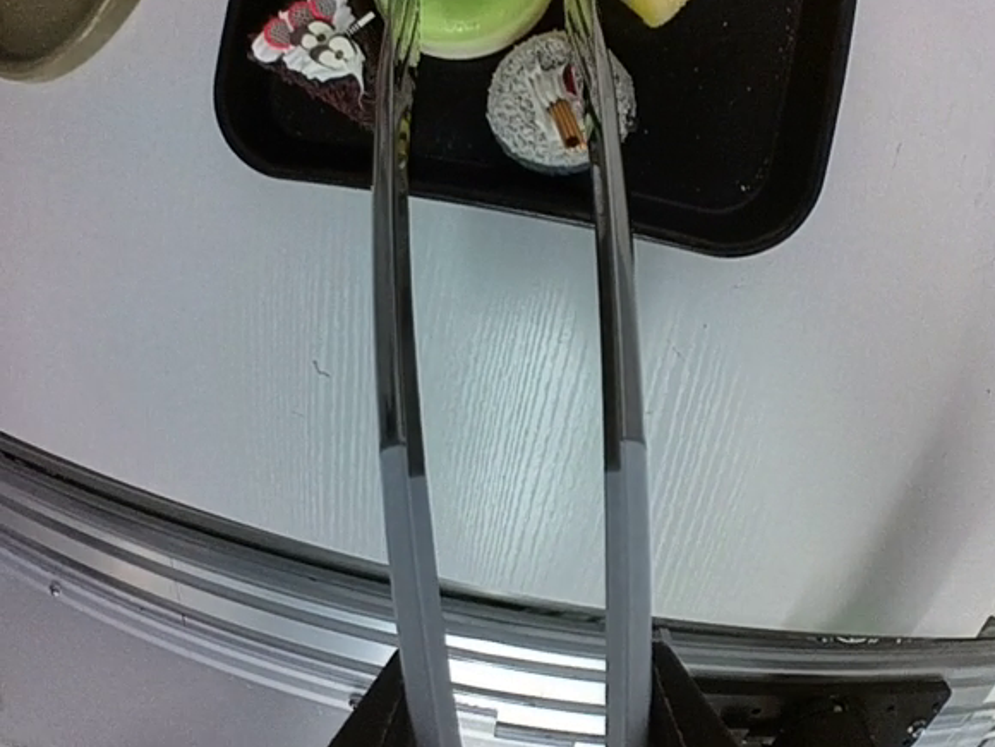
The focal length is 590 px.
Q: How much do the fingers need to go left or right to get in line with the black tray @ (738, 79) in cm?
A: right by 8.3 cm
Q: Which direction and how far sideways to align the fingertips with the green doughnut in cm?
A: left by 1.9 cm
Q: how much further forward from the fingertips to the black tray
Use cm.
A: 17.5 cm
